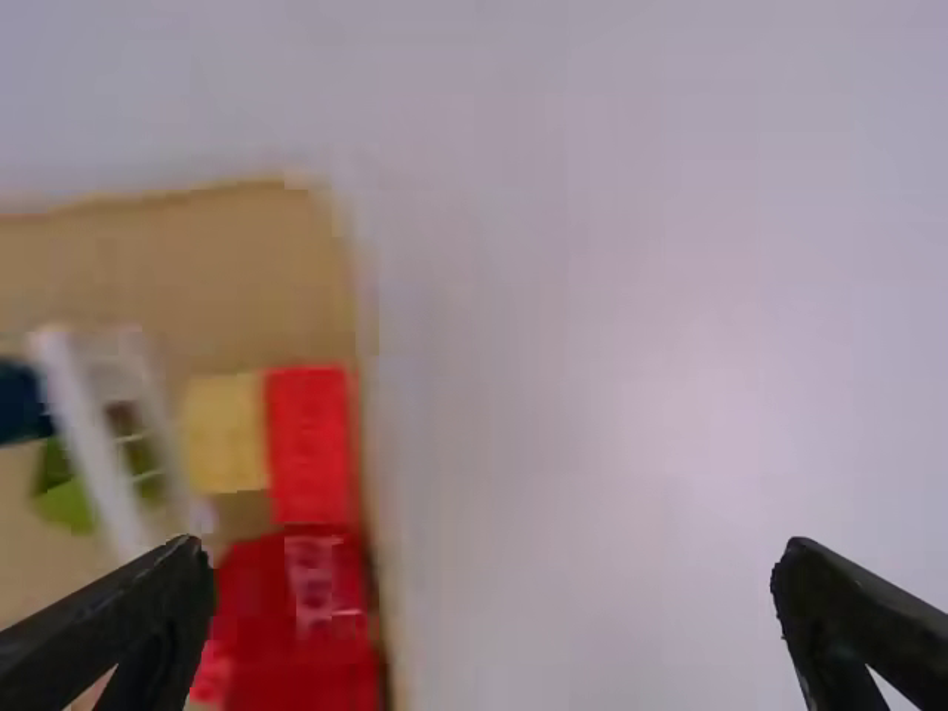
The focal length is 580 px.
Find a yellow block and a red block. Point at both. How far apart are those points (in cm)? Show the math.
Yellow block: at (225, 433), depth ~ 22.9 cm
Red block: at (310, 445), depth ~ 23.3 cm
Difference in the image plane ~ 3.3 cm
Depth difference = 23.3 - 22.9 = 0.4 cm
Distance = sqrt(difference in the image plane**2 + depth difference**2) = sqrt(3.3**2 + 0.4**2) = 3.3 cm
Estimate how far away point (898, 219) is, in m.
0.240
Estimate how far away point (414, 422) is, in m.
0.247
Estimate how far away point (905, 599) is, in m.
0.071
